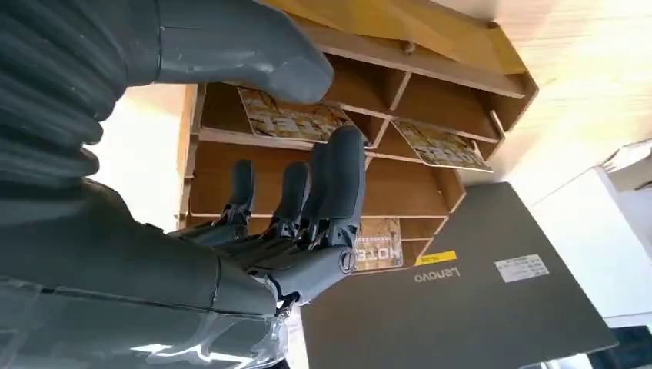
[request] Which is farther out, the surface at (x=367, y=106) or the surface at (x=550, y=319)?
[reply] It's the surface at (x=550, y=319).
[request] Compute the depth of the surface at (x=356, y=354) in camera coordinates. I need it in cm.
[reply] 36.8 cm, roughly.
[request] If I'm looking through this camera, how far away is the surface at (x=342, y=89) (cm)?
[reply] Somewhere near 18.1 cm.
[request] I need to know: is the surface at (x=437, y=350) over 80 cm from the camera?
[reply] No
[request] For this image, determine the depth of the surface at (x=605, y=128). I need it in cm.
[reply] It's 43.4 cm away.
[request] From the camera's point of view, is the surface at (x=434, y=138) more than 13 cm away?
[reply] Yes
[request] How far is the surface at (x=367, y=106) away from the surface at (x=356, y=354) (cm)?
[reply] 29.6 cm
